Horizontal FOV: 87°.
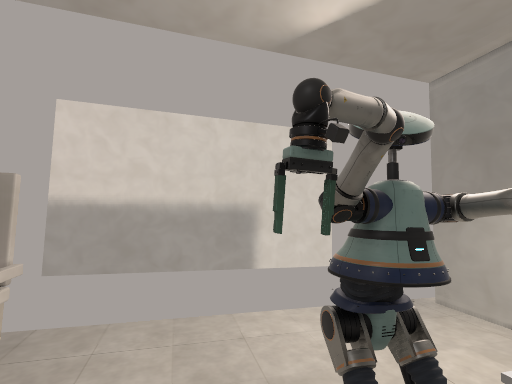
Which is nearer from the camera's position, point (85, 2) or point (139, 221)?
point (85, 2)

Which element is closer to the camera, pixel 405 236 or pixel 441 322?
pixel 405 236

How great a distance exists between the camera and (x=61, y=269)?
178.15 inches

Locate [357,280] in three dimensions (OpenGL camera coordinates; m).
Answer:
(0.313, -0.273, -0.837)

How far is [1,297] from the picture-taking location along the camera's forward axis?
5.934 ft

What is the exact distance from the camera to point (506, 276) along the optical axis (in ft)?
9.120

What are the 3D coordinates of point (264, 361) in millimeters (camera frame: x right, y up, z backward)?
(63, -1266, -2025)

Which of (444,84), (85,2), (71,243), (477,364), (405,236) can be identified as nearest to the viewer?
(405,236)

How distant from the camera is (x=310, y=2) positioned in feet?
7.821

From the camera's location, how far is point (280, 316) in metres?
2.928

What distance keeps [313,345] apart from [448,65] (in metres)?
3.553

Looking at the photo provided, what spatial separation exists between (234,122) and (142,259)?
315.9cm

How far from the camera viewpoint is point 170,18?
2.620 meters

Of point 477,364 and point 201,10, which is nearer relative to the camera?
point 477,364

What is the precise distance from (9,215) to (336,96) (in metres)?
2.396

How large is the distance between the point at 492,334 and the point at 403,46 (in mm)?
3048

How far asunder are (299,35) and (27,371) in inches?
142.29

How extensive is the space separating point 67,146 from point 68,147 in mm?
23

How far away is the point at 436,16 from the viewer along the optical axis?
8.251ft

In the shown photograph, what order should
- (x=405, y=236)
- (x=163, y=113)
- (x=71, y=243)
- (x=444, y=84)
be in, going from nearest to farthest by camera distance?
(x=405, y=236), (x=444, y=84), (x=71, y=243), (x=163, y=113)

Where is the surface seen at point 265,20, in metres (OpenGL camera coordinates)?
(0.092, 1.656, -2.618)

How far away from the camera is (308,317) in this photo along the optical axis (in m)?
2.917

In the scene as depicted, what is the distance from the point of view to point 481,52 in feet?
9.981
